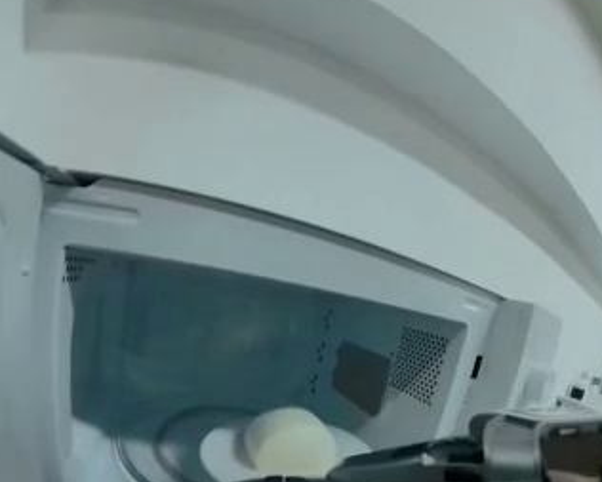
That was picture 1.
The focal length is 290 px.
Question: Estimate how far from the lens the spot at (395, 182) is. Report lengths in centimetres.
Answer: 62.0 centimeters

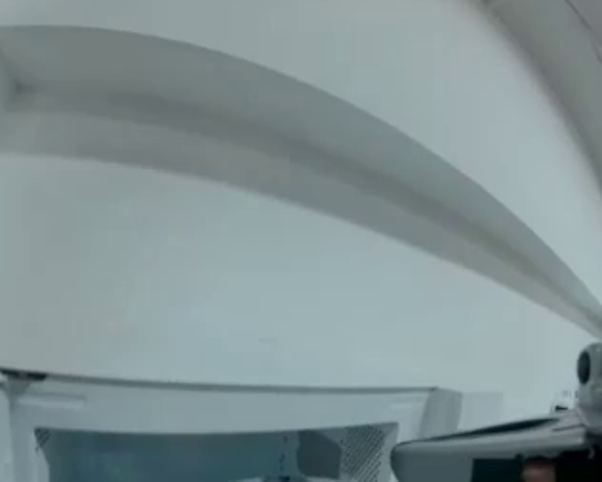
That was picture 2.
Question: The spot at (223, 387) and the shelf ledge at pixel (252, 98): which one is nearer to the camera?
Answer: the spot at (223, 387)

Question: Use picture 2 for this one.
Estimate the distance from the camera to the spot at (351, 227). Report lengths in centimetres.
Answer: 66.6 centimeters

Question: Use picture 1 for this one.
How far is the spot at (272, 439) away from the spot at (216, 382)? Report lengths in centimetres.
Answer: 21.2 centimeters

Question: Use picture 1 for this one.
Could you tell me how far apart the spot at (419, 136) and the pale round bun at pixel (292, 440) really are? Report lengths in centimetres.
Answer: 68.5 centimeters

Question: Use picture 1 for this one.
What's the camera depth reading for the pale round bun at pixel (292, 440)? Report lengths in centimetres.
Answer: 17.7 centimeters

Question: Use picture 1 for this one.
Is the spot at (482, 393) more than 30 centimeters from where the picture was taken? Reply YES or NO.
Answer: NO

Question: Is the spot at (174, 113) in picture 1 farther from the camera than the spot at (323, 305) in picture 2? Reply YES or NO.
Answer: NO

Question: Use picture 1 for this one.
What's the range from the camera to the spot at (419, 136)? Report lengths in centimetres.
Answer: 66.4 centimeters

